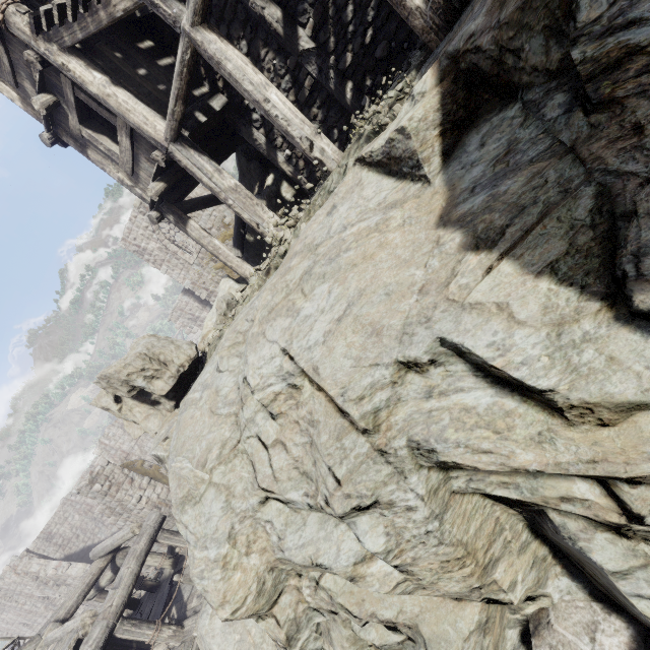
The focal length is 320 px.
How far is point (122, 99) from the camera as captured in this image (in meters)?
6.41

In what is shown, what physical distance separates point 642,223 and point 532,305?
756mm

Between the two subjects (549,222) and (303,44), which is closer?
(549,222)

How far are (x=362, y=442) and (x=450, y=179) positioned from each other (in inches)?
108

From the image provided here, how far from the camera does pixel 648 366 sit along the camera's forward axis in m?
1.99

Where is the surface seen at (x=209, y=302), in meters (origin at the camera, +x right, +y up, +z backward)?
(-8.81, 1.75, -24.84)

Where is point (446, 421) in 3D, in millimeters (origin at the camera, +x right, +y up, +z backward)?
(1007, -805, -2697)

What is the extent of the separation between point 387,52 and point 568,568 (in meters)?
8.11

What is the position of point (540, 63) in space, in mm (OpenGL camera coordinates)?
(1724, 2089, -2596)

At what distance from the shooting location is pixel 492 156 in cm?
299

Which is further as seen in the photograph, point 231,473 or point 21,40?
point 21,40

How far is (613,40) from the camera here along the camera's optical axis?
6.60ft

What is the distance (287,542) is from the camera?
4.20m

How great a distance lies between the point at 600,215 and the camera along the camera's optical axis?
2301 mm

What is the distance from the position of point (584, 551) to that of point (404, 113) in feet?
14.4

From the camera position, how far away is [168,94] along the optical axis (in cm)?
709

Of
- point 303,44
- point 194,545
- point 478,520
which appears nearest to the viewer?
point 478,520

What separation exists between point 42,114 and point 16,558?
28.6m

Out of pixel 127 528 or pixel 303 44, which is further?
pixel 127 528

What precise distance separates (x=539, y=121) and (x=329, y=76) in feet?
17.6

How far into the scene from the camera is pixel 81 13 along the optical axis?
17.9 feet

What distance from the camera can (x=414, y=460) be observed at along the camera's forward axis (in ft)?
9.50

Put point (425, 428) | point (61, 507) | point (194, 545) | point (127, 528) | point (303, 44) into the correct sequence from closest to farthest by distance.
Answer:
point (425, 428) → point (194, 545) → point (303, 44) → point (127, 528) → point (61, 507)
